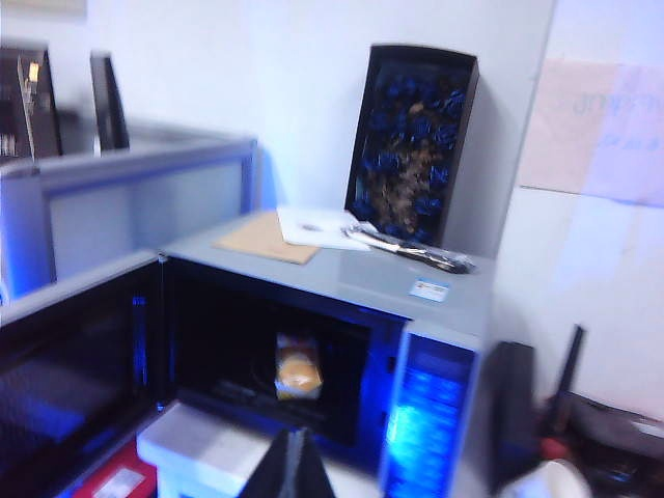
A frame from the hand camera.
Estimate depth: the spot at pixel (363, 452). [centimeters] ~63.0 cm
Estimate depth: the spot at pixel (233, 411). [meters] ~0.692 m
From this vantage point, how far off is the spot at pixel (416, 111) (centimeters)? ~96.7 cm
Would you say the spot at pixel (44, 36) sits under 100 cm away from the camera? no
